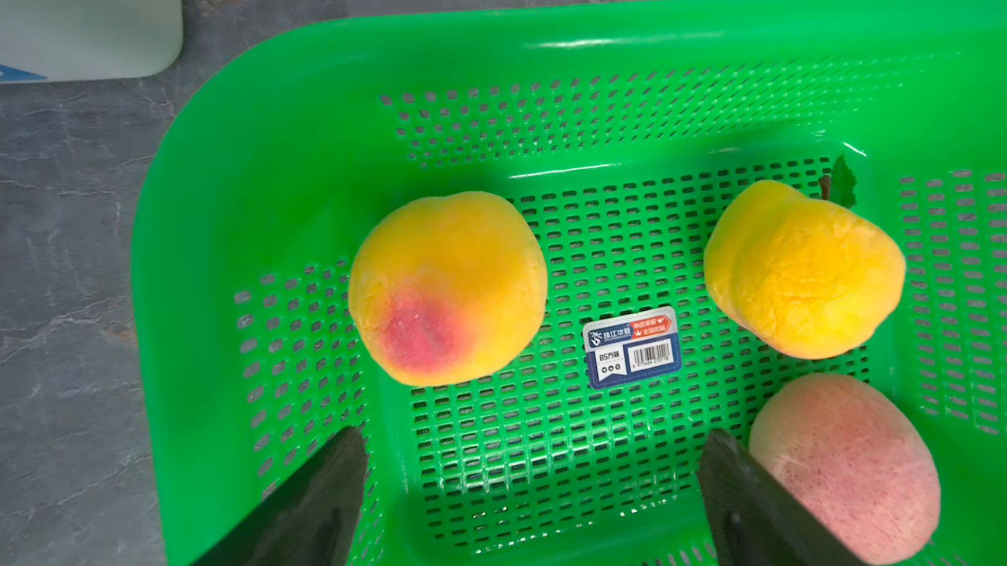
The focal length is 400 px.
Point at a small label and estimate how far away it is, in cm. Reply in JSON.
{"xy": [630, 344], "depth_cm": 22.1}
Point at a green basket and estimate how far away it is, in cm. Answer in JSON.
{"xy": [614, 115], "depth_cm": 17.5}
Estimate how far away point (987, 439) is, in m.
0.213
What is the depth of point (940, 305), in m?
0.226
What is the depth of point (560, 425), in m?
0.216
